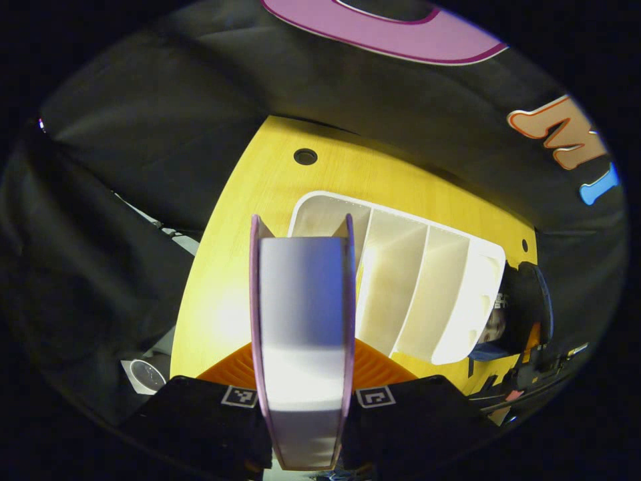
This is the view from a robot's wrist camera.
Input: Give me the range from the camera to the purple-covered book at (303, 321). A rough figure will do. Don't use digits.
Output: Seventy-five millimetres.
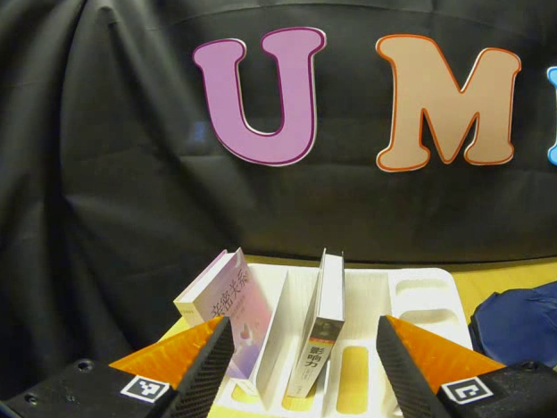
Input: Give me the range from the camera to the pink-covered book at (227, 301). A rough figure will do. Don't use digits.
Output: Three hundred forty-five millimetres.
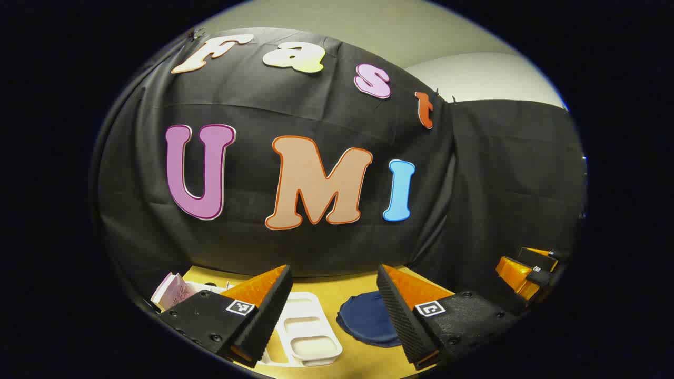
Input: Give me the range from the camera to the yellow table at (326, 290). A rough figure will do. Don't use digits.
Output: Five hundred eighty-three millimetres.
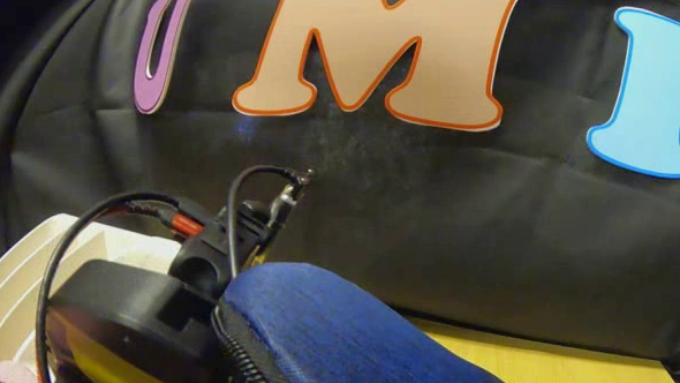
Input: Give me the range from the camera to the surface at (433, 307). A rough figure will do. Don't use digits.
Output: Four hundred eighty-eight millimetres.
